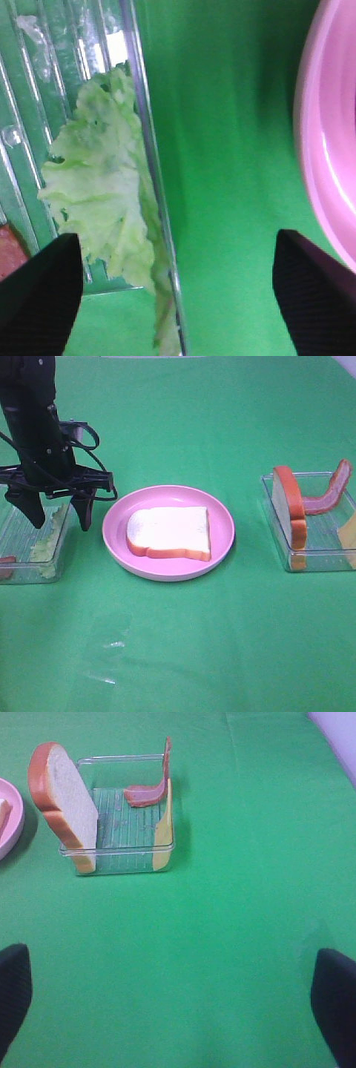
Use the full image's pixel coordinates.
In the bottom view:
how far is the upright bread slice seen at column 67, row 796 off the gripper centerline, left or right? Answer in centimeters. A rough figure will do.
11 centimeters left to line up with the upright bread slice seen at column 67, row 796.
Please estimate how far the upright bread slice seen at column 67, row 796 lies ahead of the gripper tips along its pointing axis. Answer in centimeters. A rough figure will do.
Roughly 32 centimeters.
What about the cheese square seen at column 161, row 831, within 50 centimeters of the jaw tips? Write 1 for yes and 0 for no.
1
